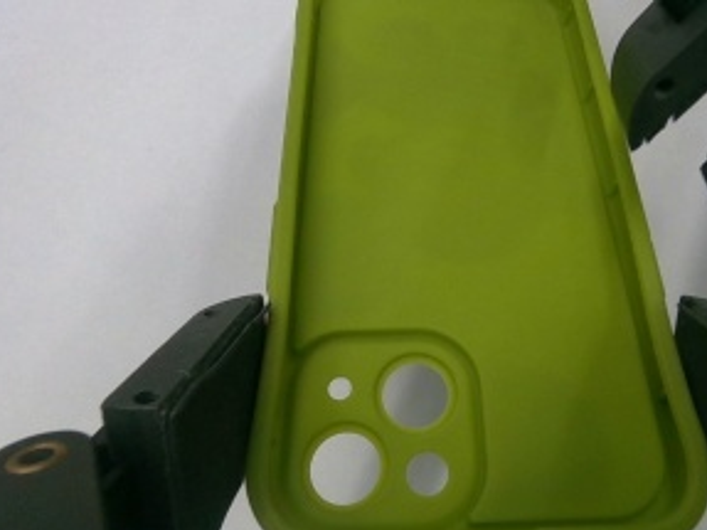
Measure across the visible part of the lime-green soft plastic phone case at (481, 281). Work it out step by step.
Physical size ≈ 6.7 cm
Edge pixels: (269, 281), (658, 281)
Size in pixels = 658 − 269 = 389 px
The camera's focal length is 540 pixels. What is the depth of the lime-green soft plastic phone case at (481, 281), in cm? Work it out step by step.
Depth = focal length × physical size ÷ size in pixels = 540 × 6.7 ÷ 389 = 9.3 cm
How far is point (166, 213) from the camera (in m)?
0.199
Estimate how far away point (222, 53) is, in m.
0.216
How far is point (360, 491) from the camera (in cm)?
16.4
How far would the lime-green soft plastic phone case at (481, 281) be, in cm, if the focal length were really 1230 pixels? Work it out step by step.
Depth = focal length × physical size ÷ size in pixels = 1230 × 6.7 ÷ 389 = 21.2 cm
